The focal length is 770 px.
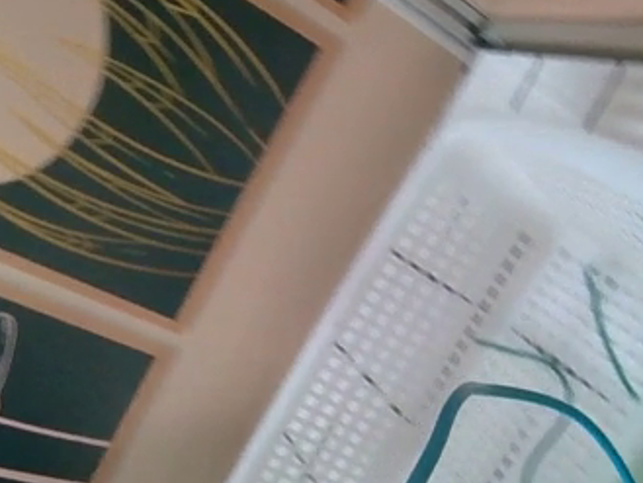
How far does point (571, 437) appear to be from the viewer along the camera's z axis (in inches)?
16.68

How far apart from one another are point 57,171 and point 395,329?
1.204 ft

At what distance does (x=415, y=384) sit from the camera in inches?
21.55

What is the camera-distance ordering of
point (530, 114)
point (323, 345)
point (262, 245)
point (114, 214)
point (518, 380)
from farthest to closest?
point (262, 245) > point (114, 214) > point (530, 114) > point (323, 345) > point (518, 380)

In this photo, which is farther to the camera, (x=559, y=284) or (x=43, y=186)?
(x=43, y=186)

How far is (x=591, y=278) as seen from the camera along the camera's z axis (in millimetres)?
464

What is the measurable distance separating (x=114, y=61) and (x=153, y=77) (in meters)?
0.036

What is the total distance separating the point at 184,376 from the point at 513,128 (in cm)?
49.6

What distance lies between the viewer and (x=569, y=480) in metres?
0.412

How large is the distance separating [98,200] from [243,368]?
0.758ft

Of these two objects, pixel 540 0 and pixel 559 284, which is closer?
pixel 559 284

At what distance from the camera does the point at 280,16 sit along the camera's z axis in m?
0.745

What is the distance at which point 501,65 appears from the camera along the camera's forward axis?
680 mm

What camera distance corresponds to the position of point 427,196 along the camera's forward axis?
0.505m

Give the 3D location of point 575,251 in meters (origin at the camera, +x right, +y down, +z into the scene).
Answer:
(0.162, 0.006, 0.485)

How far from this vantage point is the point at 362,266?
516mm

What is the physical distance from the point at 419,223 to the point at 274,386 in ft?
1.223

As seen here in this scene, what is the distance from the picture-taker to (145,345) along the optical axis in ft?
2.581

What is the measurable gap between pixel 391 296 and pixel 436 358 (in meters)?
0.061

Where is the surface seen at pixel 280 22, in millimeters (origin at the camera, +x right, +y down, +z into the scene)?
(-38, -204, 747)

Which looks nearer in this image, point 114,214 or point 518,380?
point 518,380

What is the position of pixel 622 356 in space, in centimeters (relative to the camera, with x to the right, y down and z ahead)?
(16.8, 6.4, 41.9)

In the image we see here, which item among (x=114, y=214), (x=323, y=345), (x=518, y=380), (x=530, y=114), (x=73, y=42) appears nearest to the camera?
(x=518, y=380)
